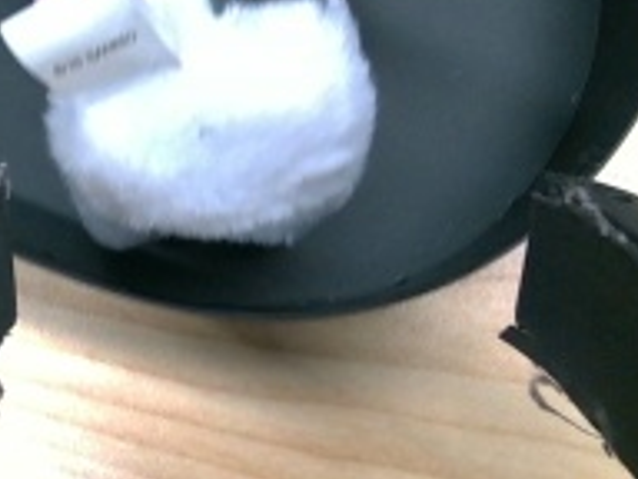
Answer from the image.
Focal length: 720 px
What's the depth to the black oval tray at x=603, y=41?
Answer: Looks like 6.2in.
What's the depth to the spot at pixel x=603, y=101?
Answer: Looks like 5.8in.
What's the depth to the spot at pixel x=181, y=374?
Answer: Looks like 5.7in.
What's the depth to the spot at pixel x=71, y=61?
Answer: Looks like 3.5in.
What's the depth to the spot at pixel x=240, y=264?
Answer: Looks like 5.8in.
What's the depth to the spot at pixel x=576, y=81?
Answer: Looks like 6.3in.
